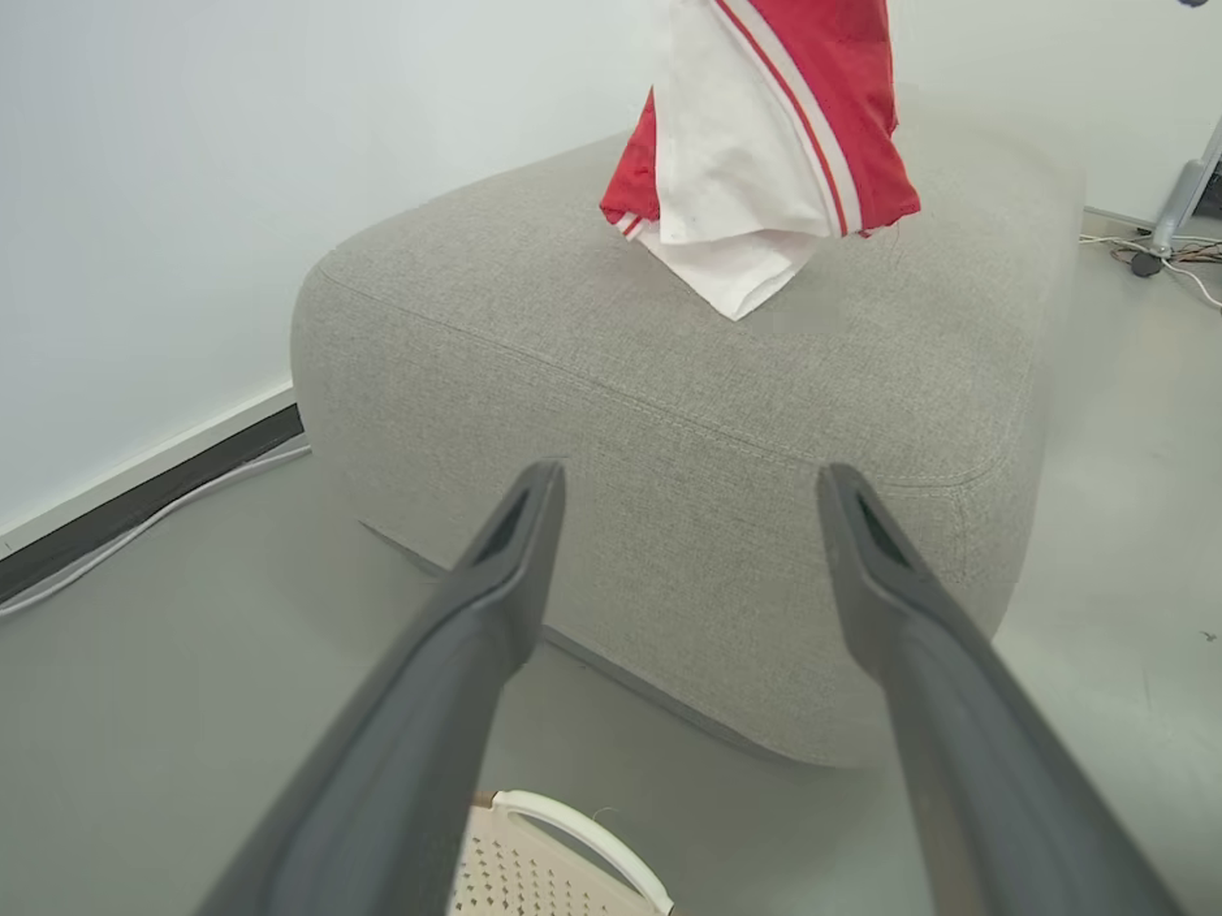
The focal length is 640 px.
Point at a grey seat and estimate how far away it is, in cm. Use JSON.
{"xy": [669, 392], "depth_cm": 35.4}
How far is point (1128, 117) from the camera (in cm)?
139.0
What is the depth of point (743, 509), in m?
0.334
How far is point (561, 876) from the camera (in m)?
0.352
